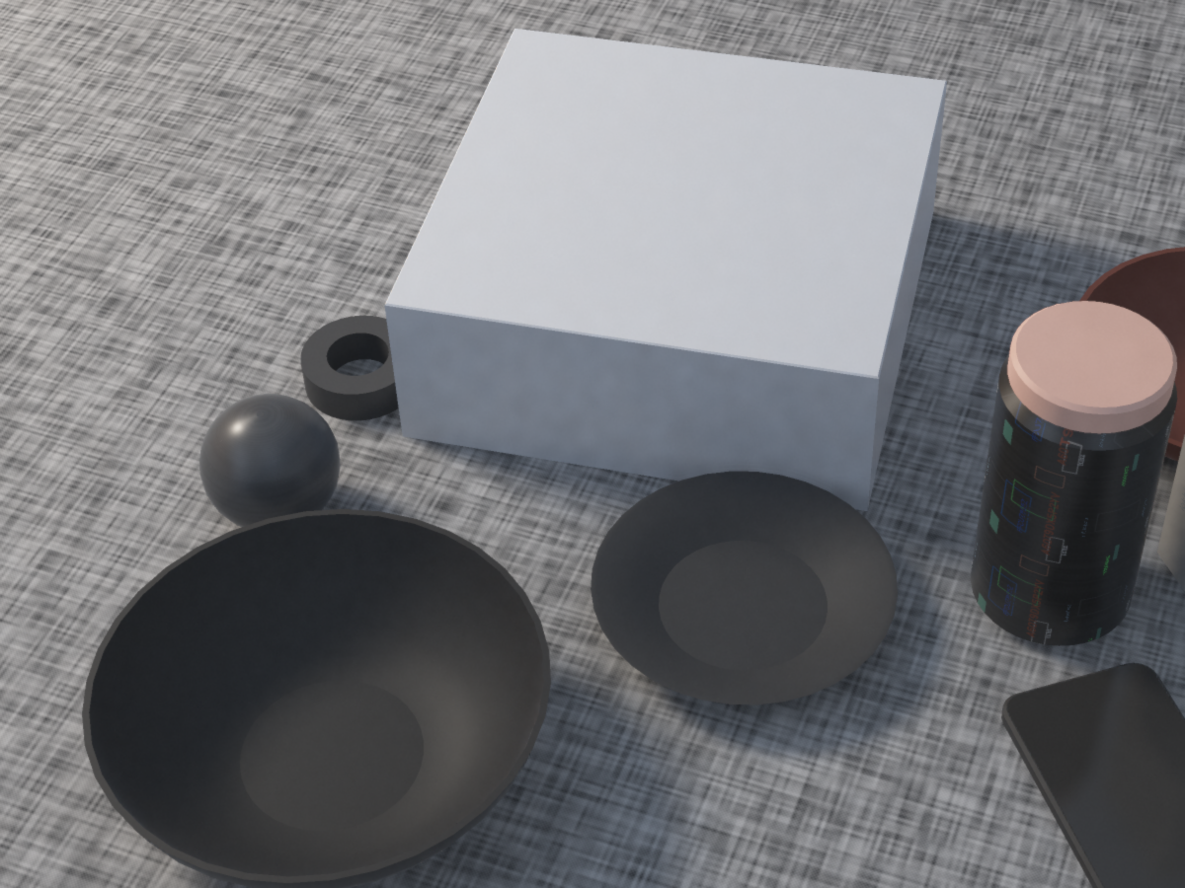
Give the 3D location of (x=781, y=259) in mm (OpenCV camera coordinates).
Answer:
(91, -88, 1033)

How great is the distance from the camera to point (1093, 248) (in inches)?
46.02

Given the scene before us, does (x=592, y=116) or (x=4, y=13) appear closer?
(x=592, y=116)

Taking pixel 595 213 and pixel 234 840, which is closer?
pixel 234 840

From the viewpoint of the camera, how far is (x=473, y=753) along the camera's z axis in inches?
36.78

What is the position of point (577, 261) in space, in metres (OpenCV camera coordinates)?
(-0.007, -0.088, 1.037)

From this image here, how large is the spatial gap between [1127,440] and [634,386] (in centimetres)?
24.3

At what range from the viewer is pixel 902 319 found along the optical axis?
3.511 ft

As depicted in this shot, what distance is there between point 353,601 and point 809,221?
0.949 feet

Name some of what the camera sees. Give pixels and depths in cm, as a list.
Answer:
- bowl [317,699]: 96.7 cm
- jar [1072,471]: 89.1 cm

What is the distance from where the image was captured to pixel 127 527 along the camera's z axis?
3.442 ft

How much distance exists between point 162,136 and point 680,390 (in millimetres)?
418

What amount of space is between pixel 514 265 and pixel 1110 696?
1.123 feet

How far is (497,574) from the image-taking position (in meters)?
0.951

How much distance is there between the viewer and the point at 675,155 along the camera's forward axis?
1.091 m

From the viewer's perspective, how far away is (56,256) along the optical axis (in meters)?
1.193

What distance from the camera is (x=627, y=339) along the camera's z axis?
3.274 feet

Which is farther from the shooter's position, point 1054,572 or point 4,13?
point 4,13
